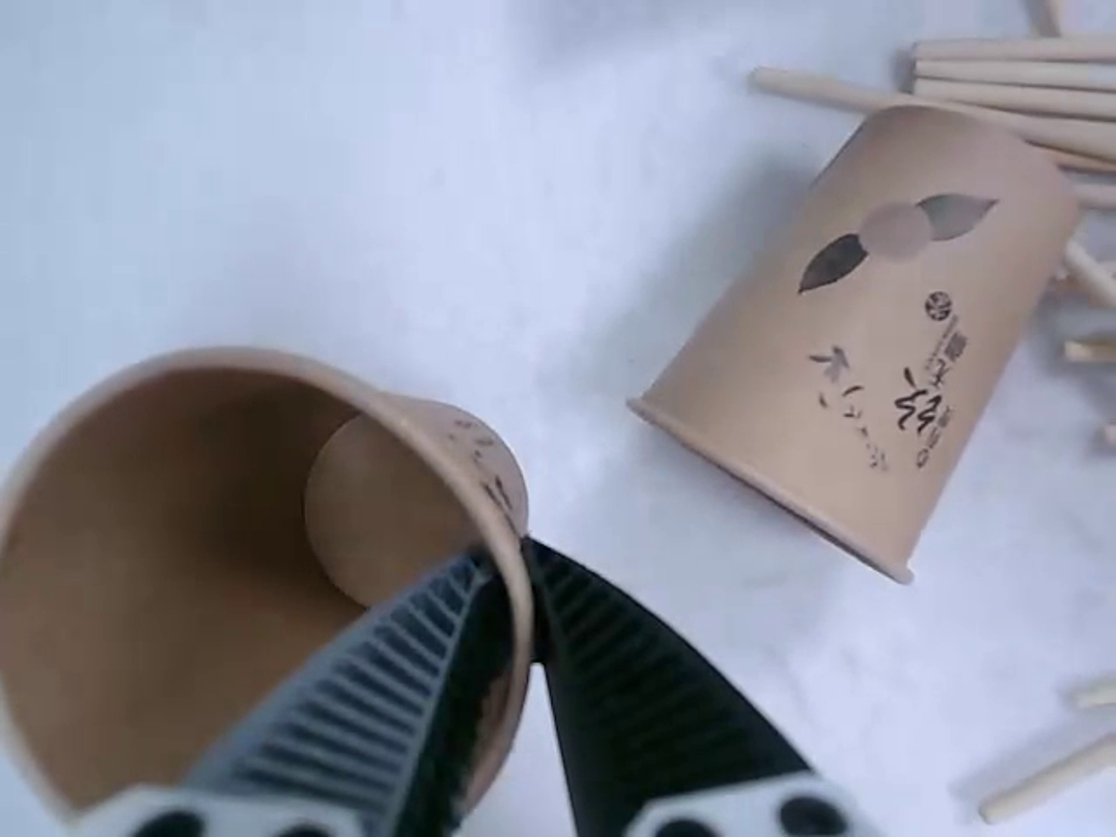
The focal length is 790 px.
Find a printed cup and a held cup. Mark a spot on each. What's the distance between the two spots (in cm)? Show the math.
Printed cup: at (872, 333), depth ≈ 15.1 cm
Held cup: at (211, 558), depth ≈ 17.1 cm
Offset in the image plane ≈ 14.1 cm
Depth offset = 17.1 - 15.1 = 2.0 cm
Straight-line distance = sqrt(offset in the image plane^2 + depth offset^2) = sqrt(14.1^2 + 2.0^2) = 14.2 cm
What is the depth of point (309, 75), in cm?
24.3
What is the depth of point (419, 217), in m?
0.234
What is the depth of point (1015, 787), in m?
0.195
